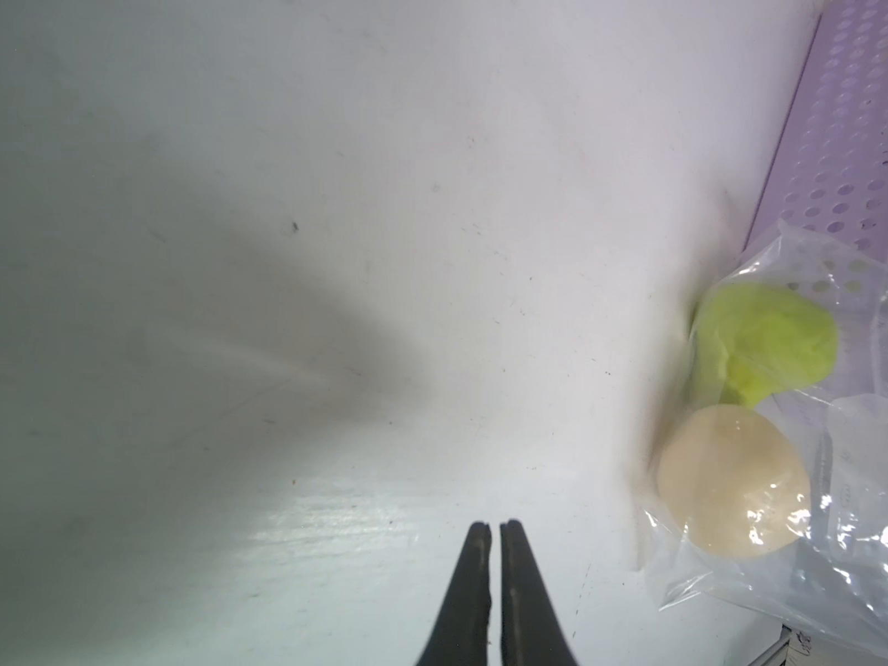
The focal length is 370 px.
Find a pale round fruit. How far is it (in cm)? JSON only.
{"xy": [732, 477], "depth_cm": 18.1}
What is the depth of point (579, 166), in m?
0.161
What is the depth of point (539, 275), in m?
0.152
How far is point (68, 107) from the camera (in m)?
0.073
